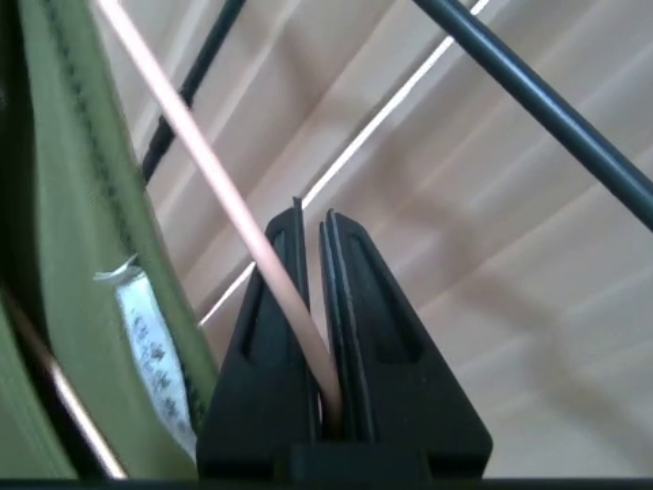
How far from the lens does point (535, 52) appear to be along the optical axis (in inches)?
21.44

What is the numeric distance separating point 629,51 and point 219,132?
594 millimetres

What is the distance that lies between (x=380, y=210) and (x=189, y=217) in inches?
16.93

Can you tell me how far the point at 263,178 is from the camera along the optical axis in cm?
78.8

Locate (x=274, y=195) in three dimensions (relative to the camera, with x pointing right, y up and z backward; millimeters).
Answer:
(-96, 90, -796)

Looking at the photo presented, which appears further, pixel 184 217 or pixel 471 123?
pixel 184 217

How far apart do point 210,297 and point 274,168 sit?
391 mm

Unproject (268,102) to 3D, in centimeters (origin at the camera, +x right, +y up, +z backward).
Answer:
(-9.3, 22.9, -70.3)

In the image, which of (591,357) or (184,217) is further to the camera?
(184,217)

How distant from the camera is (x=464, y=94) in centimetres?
58.5

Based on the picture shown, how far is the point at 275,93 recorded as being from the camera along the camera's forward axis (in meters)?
0.690

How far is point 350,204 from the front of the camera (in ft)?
2.394

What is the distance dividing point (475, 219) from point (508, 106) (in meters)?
0.156

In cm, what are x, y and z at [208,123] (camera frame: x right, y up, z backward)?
(-22.1, 22.9, -81.0)

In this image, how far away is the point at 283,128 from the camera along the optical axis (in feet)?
2.341

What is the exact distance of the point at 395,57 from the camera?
2.015ft

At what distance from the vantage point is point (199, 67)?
2.461ft

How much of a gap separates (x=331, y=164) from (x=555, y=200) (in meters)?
0.319

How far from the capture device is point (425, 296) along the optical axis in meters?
0.729

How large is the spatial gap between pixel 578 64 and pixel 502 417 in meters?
0.554
